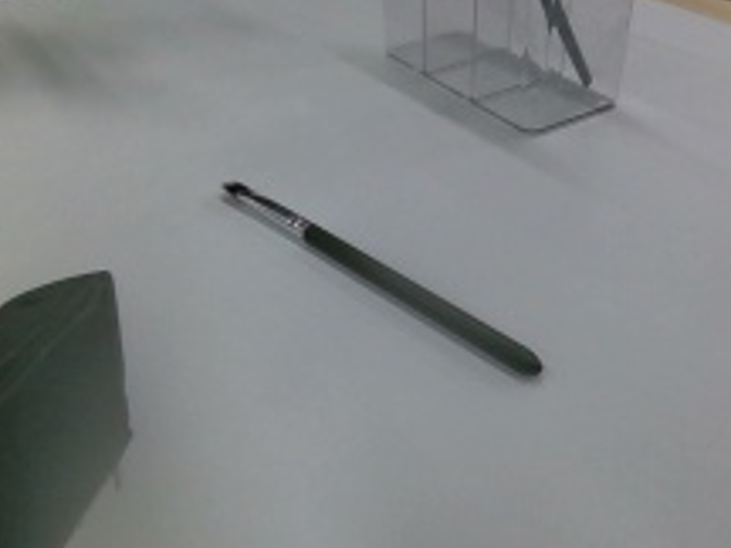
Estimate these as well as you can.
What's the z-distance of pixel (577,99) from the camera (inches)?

13.0 inches.

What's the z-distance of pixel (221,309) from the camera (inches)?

9.6 inches.

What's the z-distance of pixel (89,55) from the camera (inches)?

16.9 inches.

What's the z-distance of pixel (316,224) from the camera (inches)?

10.6 inches.

